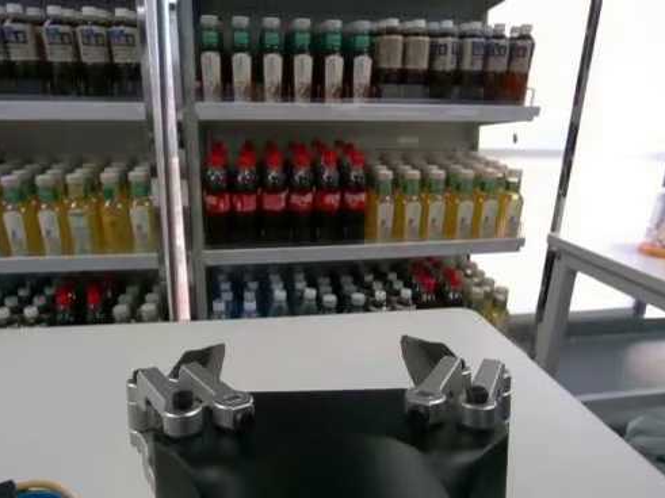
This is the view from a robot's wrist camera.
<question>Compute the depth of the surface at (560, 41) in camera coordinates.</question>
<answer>65.3 inches</answer>
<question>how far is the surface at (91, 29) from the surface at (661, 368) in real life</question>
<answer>96.3 inches</answer>
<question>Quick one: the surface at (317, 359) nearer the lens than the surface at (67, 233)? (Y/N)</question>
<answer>Y</answer>
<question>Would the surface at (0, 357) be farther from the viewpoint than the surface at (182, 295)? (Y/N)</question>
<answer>N</answer>
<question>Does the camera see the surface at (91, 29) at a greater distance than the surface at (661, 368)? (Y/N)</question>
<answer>N</answer>
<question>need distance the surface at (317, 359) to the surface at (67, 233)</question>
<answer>33.0 inches</answer>
